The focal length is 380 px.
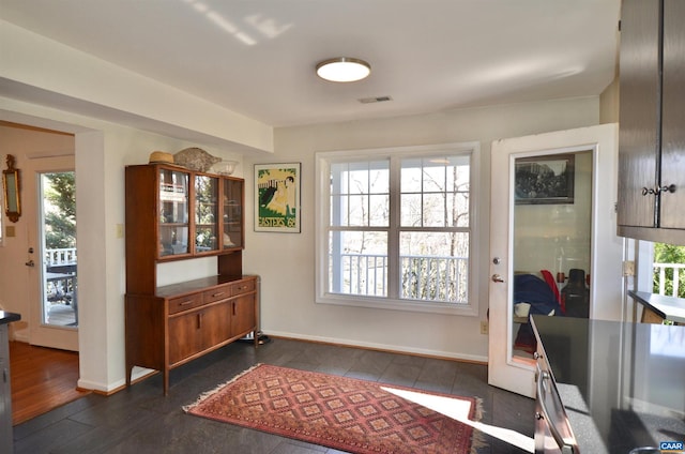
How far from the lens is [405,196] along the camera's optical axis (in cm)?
395

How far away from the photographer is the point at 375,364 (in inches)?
142

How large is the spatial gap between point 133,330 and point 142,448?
1079 mm

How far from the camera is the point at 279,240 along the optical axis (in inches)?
173

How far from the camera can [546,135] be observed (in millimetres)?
2857

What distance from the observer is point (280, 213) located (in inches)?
172

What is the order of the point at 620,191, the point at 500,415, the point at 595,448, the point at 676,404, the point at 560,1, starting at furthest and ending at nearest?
the point at 500,415
the point at 560,1
the point at 620,191
the point at 676,404
the point at 595,448

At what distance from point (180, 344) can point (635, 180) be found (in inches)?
124

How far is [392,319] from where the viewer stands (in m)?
3.95

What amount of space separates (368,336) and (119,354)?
231cm

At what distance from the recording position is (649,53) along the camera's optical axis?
1.21 m

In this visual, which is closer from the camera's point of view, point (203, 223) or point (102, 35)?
point (102, 35)

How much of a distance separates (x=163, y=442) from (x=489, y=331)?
250cm

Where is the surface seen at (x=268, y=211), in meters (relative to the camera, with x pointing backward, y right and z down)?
(-4.43, -0.87, -0.18)

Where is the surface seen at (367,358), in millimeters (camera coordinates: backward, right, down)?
(-3760, 249, 1297)

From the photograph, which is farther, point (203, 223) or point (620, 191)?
point (203, 223)

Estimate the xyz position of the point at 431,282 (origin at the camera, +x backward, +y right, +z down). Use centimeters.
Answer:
(-450, 106, 65)

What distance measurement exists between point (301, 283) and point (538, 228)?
8.12 feet

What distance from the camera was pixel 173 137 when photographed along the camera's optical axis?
3.59m

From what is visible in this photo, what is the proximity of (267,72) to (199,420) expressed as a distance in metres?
2.46

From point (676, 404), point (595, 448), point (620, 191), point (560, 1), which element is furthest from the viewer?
point (560, 1)

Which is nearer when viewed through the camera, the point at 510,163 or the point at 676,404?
the point at 676,404

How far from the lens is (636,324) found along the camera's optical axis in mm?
1897
